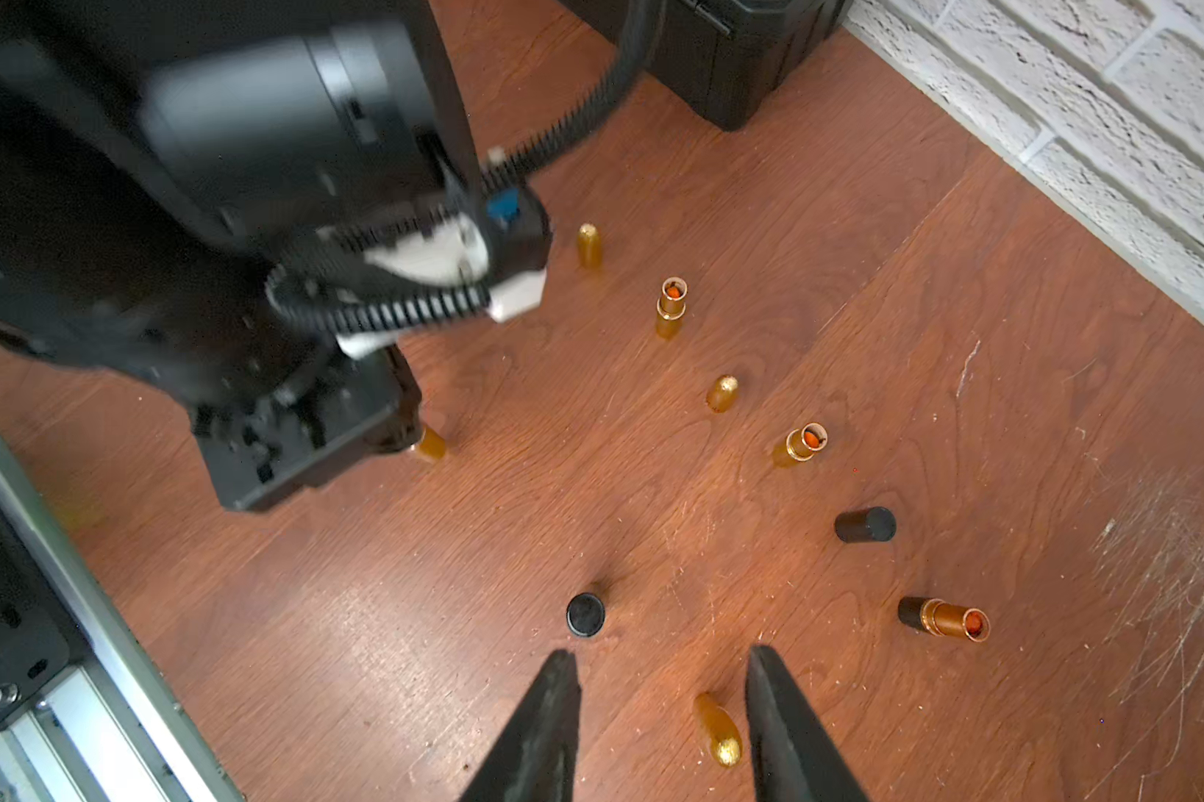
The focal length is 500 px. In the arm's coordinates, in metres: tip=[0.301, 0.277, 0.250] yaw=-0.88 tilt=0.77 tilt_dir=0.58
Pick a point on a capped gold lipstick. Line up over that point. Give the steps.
Capped gold lipstick: pixel (719, 727)
Where the gripper would land: (632, 598)
Error right in the picture ~ 0.046 m
Error up in the picture ~ -0.056 m
Picture right, in the arm's axes = (cos(yaw), sin(yaw)) = (cos(-0.88), sin(-0.88)) = (0.637, -0.771)
Picture up, in the arm's axes = (-sin(yaw), cos(yaw)) = (0.771, 0.637)
Move = error right * picture right + error up * picture up = 0.046 * (0.637, -0.771) + (-0.056) * (0.771, 0.637) = (-0.014, -0.071) m
New position = tip + move = (0.301, 0.277) + (-0.014, -0.071) = (0.287, 0.206) m
Length of the move = sqrt((-0.014)**2 + (-0.071)**2) = 0.072 m
Lined up to begin with (within 0.02 m)? 0.072 >= 0.02, so no
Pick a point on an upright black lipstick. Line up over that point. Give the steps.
Upright black lipstick: pixel (587, 613)
Where the gripper would land: (632, 598)
Error right in the picture ~ -0.025 m
Error up in the picture ~ -0.002 m
Picture right, in the arm's axes = (cos(yaw), sin(yaw)) = (cos(-0.88), sin(-0.88)) = (0.637, -0.771)
Picture up, in the arm's axes = (-sin(yaw), cos(yaw)) = (0.771, 0.637)
Move = error right * picture right + error up * picture up = -0.025 * (0.637, -0.771) + (-0.002) * (0.771, 0.637) = (-0.017, 0.018) m
New position = tip + move = (0.301, 0.277) + (-0.017, 0.018) = (0.284, 0.295) m
Length of the move = sqrt((-0.017)**2 + 0.018**2) = 0.025 m
Lined up to begin with (within 0.02 m)? 0.025 >= 0.02, so no
